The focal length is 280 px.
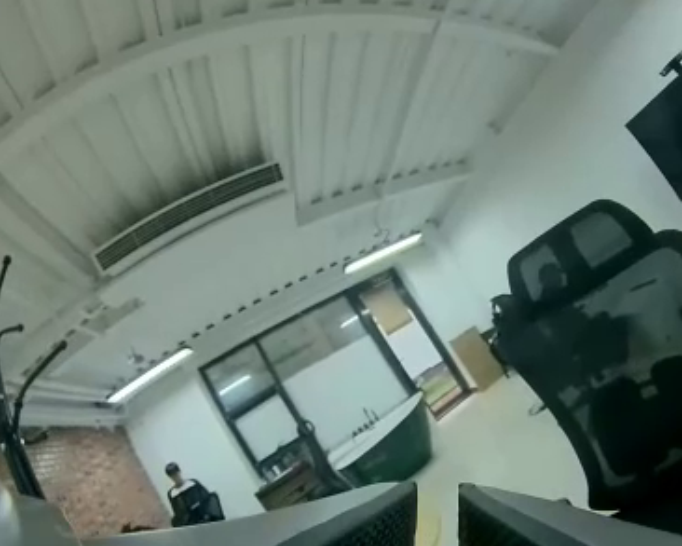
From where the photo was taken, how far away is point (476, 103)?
10.111 feet

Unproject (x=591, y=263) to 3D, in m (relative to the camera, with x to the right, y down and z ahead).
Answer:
(0.593, -0.054, 0.518)

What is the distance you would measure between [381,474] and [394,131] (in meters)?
3.910

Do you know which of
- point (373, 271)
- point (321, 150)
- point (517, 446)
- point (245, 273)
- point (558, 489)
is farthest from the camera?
point (373, 271)

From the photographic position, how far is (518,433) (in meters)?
2.136

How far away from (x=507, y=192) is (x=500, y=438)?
11.082 feet

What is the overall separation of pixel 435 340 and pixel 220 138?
4.702 m

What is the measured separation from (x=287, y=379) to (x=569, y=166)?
534.0 centimetres

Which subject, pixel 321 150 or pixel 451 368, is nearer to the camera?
pixel 321 150

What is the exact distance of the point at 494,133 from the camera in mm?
3523

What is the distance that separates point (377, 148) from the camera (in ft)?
10.479

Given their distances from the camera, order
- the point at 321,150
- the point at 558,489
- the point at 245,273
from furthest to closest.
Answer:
the point at 245,273
the point at 321,150
the point at 558,489

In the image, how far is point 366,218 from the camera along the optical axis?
4.448m

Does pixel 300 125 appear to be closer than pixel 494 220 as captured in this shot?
Yes

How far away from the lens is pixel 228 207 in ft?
7.714

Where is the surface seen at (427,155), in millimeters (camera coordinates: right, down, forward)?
(1074, -1622, 3698)

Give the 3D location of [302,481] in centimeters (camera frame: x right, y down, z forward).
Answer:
(-65.9, 258.2, 312.8)

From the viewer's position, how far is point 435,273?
5.532 m

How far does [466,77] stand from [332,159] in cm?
167.0

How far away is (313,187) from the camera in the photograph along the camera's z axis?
3319 millimetres

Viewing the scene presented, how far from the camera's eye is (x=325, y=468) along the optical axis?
2.550 metres

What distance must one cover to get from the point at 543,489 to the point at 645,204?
297.8 centimetres

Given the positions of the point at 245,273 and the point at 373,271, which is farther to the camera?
the point at 373,271
